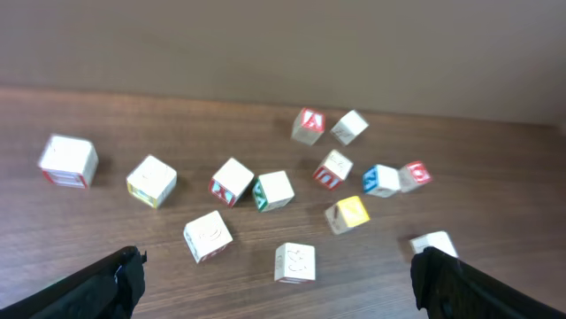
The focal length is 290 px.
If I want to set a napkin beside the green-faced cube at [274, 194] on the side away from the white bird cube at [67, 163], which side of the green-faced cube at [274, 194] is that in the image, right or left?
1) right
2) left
1)
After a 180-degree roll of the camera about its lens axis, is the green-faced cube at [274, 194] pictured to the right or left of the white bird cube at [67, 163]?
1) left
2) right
1)
